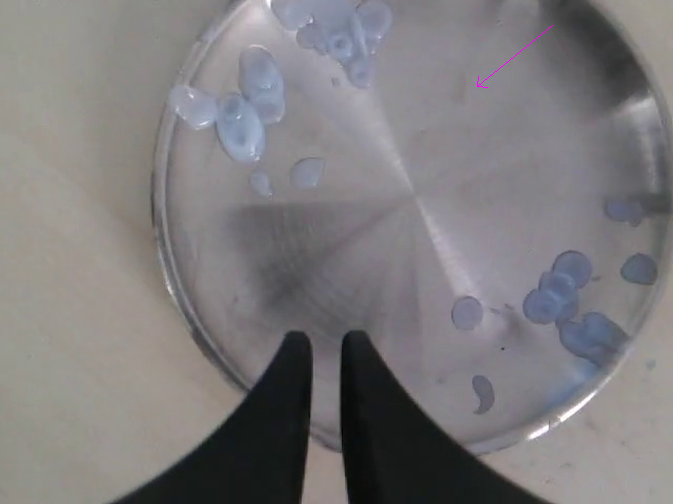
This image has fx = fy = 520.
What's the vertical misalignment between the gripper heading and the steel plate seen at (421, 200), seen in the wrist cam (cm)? Up: 0.9 cm.
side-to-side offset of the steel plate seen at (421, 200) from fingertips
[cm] Right: 3.7 cm.
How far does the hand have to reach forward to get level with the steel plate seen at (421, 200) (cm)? 10.1 cm.
